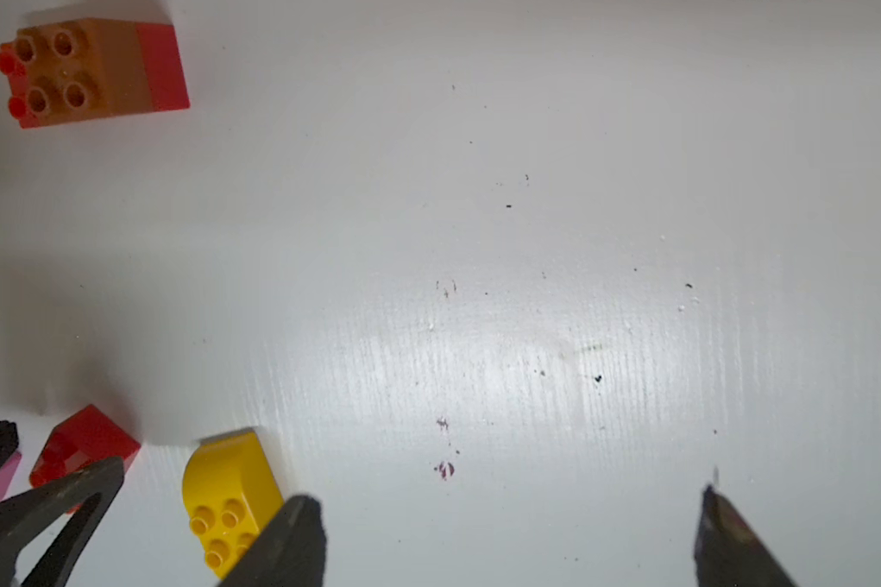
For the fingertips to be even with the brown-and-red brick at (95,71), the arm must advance 0.138 m.
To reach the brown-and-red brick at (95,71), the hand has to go left.
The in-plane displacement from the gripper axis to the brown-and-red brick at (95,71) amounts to 0.144 m to the left and 0.038 m up.
